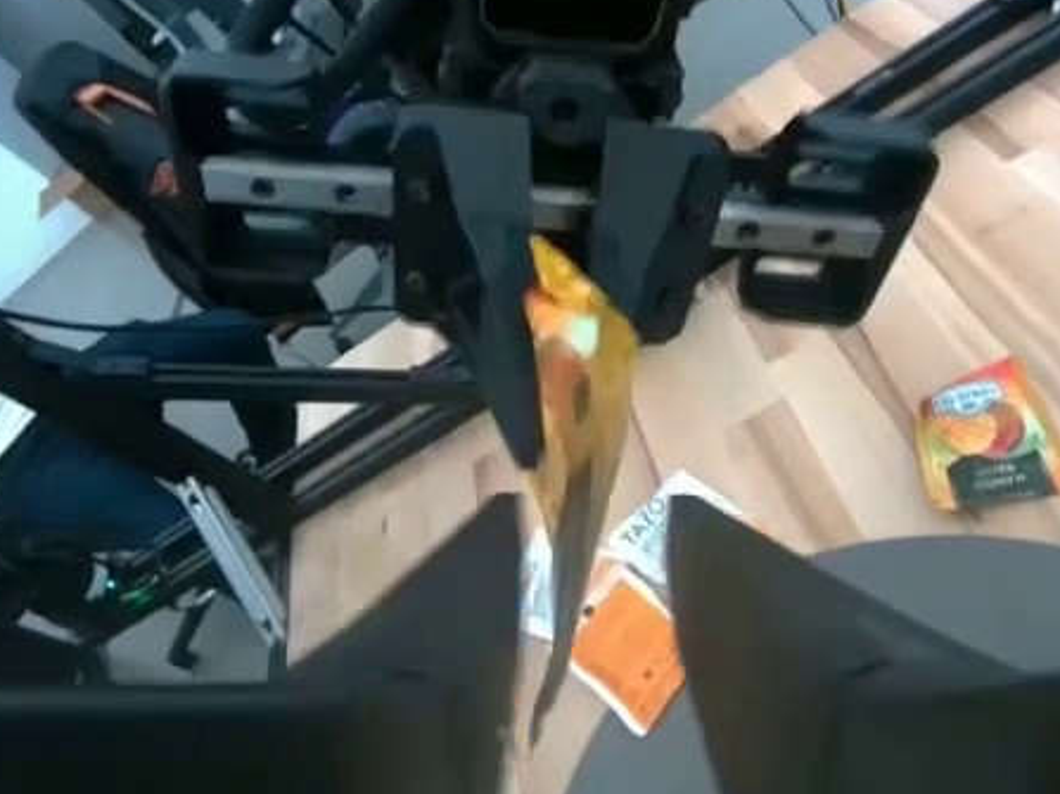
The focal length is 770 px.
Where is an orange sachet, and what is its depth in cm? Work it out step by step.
Position in the image: (994, 453)
Endpoints: (957, 382), (1011, 501)
Apparent size = √((1011 − 957)² + (501 − 382)²) = 131 px
Real size ≈ 6.6 cm
Distance from the camera = focal length × real size / apparent size = 770 × 6.6 / 131 = 38.8 cm
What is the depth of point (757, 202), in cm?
19.9
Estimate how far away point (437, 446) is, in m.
0.638
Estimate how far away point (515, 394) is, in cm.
14.3
